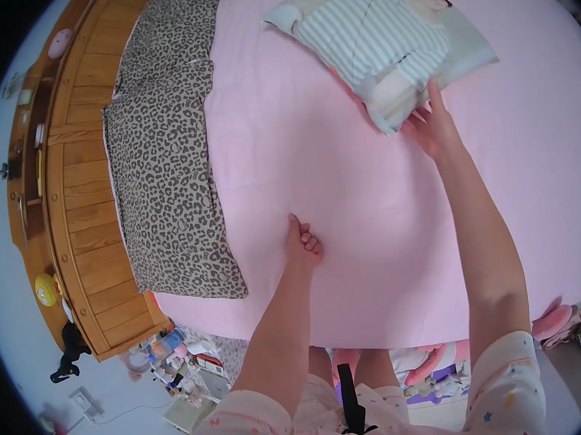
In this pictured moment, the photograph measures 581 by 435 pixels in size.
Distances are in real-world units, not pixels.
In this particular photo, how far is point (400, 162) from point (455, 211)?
0.689 ft

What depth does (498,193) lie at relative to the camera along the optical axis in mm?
334

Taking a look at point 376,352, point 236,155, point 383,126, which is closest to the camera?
point 383,126

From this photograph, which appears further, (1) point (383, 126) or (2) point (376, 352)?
(2) point (376, 352)

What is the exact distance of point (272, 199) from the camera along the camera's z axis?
0.536m

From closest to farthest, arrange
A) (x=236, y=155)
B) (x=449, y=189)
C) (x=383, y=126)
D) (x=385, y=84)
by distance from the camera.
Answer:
(x=449, y=189), (x=385, y=84), (x=383, y=126), (x=236, y=155)

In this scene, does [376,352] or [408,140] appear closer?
[408,140]

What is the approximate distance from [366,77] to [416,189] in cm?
25.0

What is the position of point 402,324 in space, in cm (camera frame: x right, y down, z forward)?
(28.3, 27.9, 47.7)

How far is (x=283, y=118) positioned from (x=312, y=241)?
294mm

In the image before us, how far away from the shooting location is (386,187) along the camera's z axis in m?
0.442

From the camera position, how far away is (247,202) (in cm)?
55.0

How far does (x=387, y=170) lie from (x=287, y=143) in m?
0.233

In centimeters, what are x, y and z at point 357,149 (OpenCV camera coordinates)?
(14.3, -14.8, 45.4)

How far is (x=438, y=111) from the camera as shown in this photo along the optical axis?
24.8 centimetres

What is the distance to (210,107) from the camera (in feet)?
1.739

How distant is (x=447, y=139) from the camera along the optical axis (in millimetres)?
245

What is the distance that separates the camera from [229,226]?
0.571 meters

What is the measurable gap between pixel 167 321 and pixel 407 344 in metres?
0.895

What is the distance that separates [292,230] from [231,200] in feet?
0.576

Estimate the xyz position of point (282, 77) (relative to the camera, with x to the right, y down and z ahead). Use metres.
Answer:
(-0.027, -0.340, 0.468)

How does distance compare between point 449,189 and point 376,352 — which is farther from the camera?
point 376,352

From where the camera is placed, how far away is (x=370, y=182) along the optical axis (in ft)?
1.490
